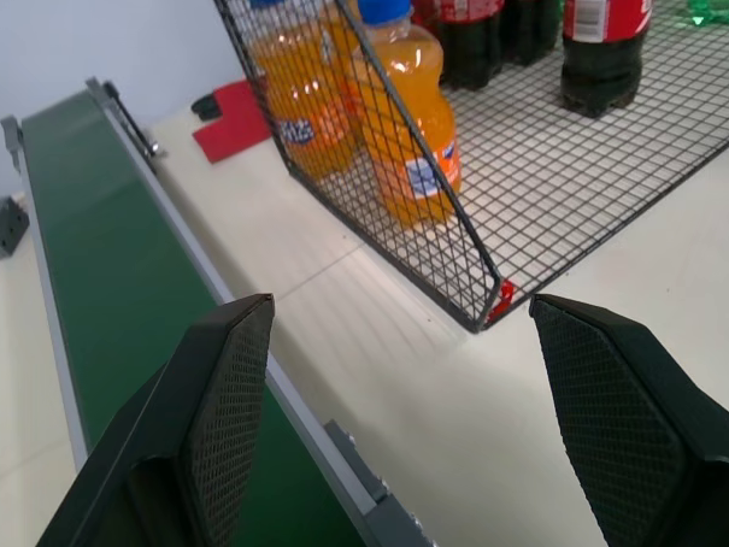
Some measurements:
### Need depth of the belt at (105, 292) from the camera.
10.8in

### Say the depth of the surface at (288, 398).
7.9in

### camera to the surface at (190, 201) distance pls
18.1in

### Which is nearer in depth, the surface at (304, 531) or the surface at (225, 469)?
The surface at (225, 469)

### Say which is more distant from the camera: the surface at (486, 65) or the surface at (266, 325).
The surface at (486, 65)

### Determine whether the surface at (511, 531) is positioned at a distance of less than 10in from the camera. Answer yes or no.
Yes

